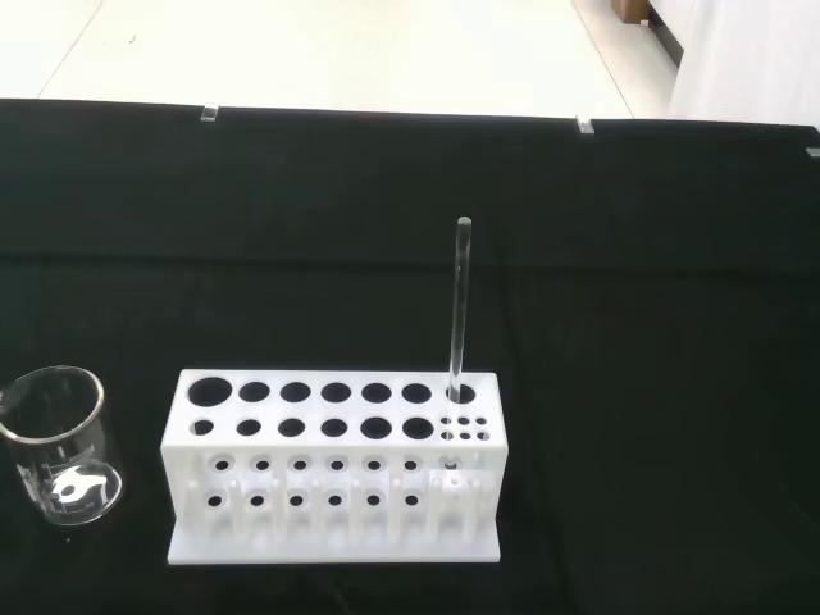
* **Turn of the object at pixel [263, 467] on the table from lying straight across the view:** 1 degree
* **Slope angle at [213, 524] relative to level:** 90 degrees
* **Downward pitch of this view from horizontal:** 41 degrees
